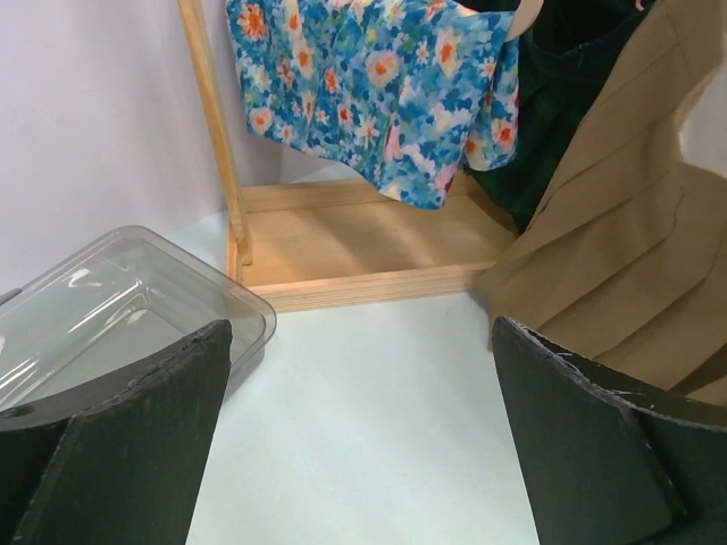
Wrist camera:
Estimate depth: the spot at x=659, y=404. 0.08 m
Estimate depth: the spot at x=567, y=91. 0.59 m
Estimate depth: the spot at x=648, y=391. 0.09 m
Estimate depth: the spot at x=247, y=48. 0.57 m
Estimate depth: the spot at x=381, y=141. 0.49 m
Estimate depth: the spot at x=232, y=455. 0.52 m
